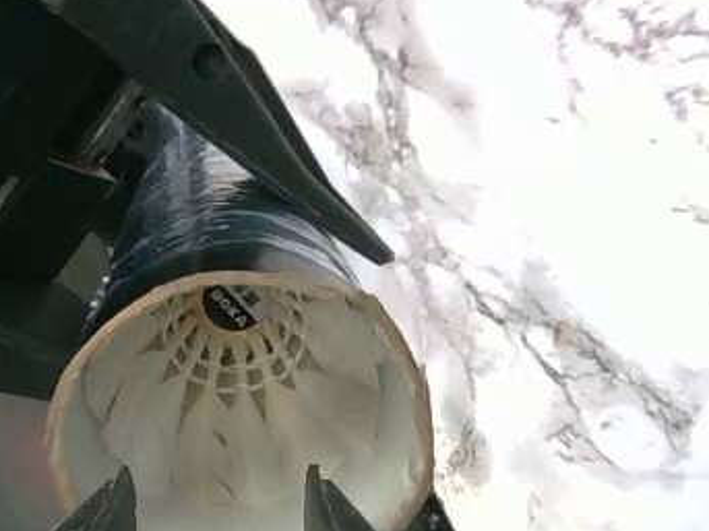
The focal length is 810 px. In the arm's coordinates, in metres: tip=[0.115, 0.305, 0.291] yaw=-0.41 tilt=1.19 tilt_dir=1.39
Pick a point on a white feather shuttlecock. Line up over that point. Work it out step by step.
White feather shuttlecock: pixel (216, 410)
Going straight down, the gripper lands at: (278, 507)
Gap right in the picture ≈ -0.018 m
Gap up in the picture ≈ 0.024 m
Picture right, in the arm's axes = (cos(yaw), sin(yaw)) = (cos(-0.41), sin(-0.41)) = (0.917, -0.399)
Picture up, in the arm's axes = (-sin(yaw), cos(yaw)) = (0.399, 0.917)
Move = gap right × picture right + gap up × picture up = -0.018 × (0.917, -0.399) + 0.024 × (0.399, 0.917) = (-0.007, 0.029) m
New position = tip + move = (0.115, 0.305) + (-0.007, 0.029) = (0.108, 0.334) m
Distance to move = √((-0.007)² + 0.029²) = 0.030 m
Lined up before the move (within 0.02 m)? 0.030 ≥ 0.02, so no
